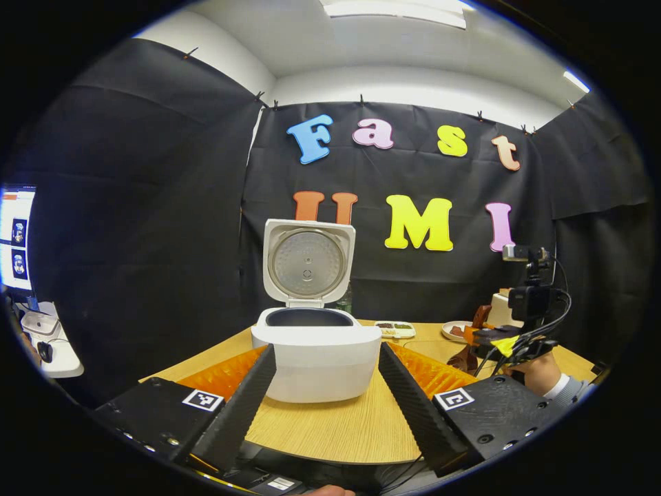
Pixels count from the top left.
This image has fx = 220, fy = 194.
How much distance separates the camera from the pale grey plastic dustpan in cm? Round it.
No pale grey plastic dustpan visible
